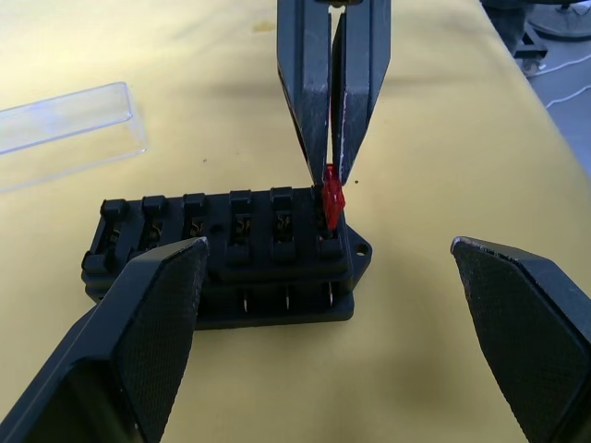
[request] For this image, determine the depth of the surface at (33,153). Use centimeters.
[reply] approximately 19.2 cm
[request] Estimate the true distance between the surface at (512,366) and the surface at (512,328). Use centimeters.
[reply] approximately 0.8 cm
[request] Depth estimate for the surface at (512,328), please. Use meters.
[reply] approximately 0.074 m
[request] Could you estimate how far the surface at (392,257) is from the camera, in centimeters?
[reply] approximately 14.2 cm
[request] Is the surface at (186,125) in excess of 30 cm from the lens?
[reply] no
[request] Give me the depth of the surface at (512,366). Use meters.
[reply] approximately 0.075 m
